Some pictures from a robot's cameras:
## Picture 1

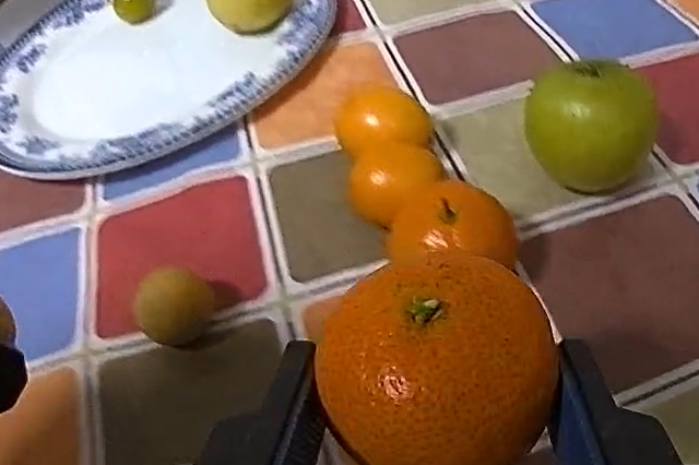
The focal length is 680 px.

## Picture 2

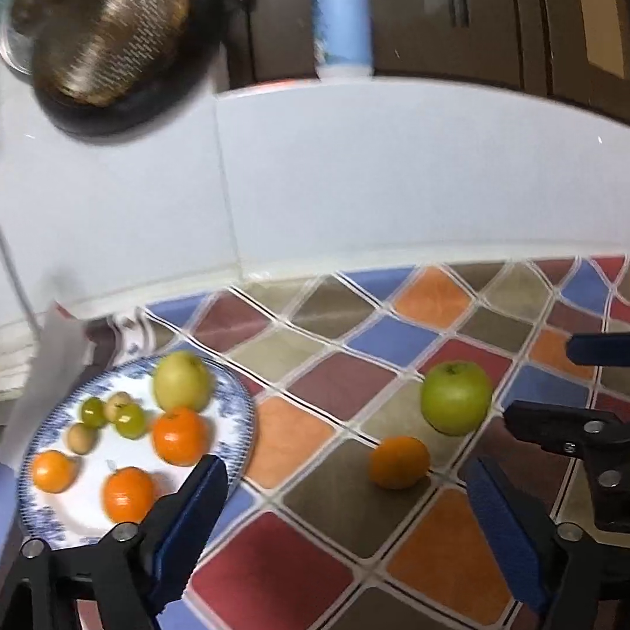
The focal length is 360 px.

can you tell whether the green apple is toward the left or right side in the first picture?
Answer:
right
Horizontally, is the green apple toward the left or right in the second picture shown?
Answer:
right
